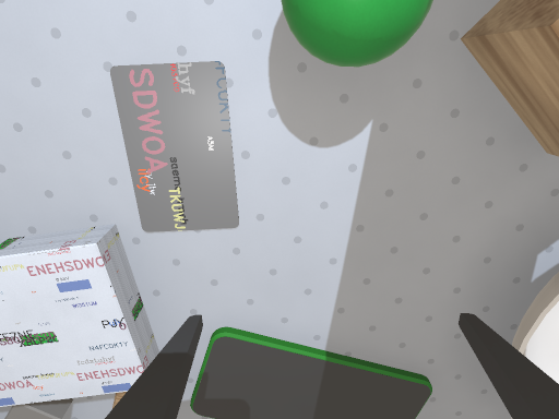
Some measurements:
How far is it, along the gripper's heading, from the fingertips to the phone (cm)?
8.9 centimeters
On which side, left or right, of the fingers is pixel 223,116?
left
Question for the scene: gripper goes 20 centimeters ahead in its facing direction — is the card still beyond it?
no
